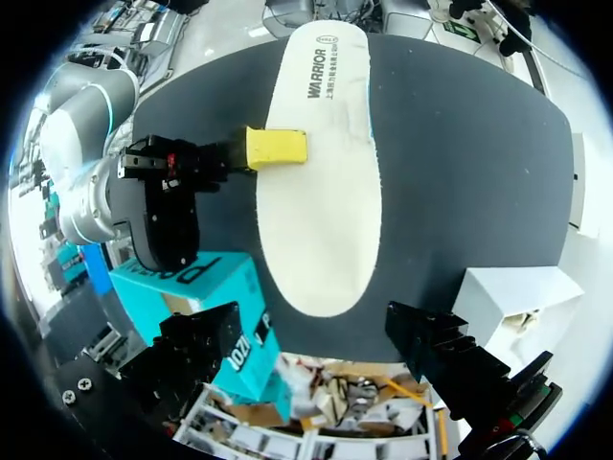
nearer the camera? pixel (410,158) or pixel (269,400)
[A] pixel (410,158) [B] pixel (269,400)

[A]

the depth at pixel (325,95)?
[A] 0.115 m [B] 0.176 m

[A]

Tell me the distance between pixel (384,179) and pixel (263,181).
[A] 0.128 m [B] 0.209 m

[B]

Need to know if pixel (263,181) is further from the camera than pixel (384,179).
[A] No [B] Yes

[A]

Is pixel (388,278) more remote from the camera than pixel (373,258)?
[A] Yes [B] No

[A]

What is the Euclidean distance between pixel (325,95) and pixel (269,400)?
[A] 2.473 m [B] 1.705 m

[B]

